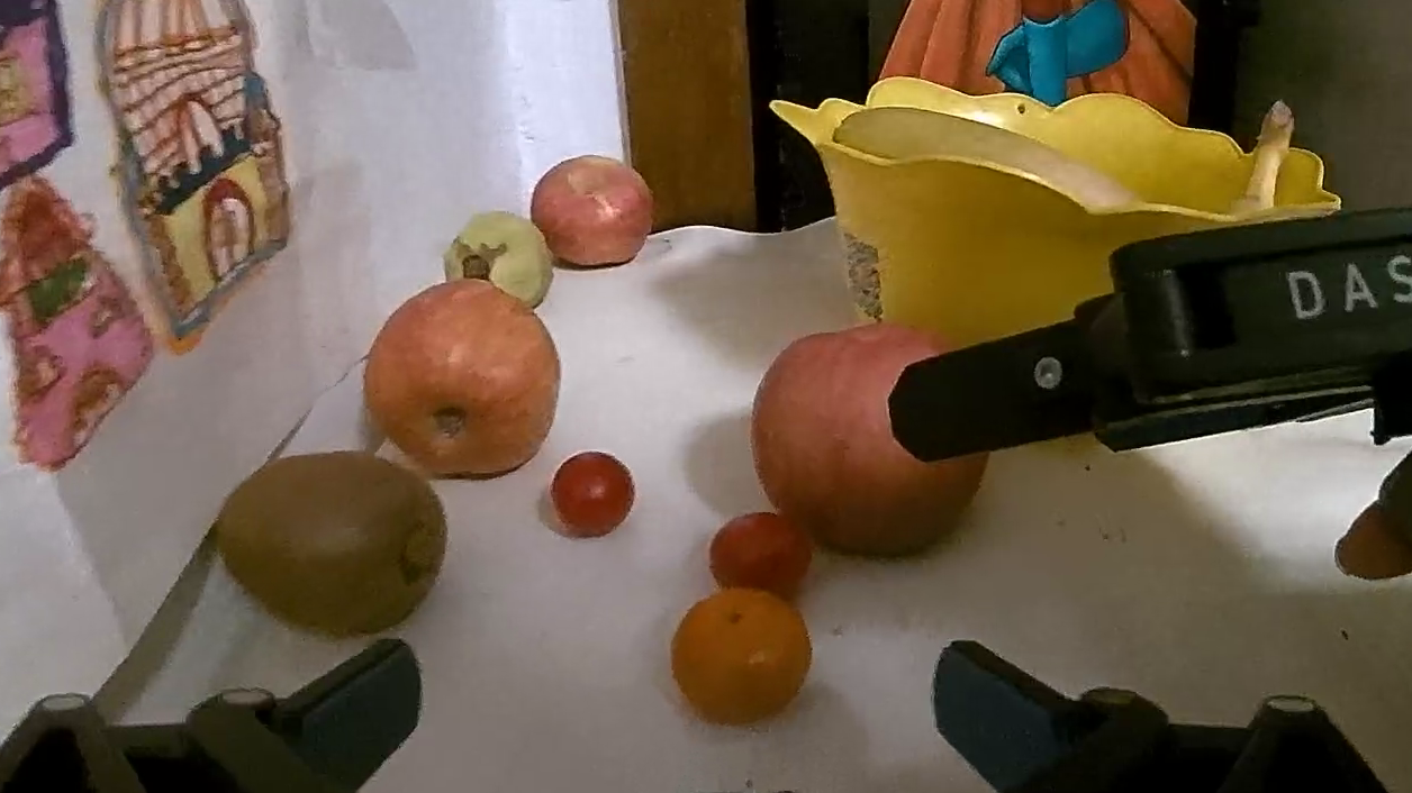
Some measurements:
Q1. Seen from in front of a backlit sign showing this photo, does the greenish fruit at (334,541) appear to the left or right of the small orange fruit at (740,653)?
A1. left

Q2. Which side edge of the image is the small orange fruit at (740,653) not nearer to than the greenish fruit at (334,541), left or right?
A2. left

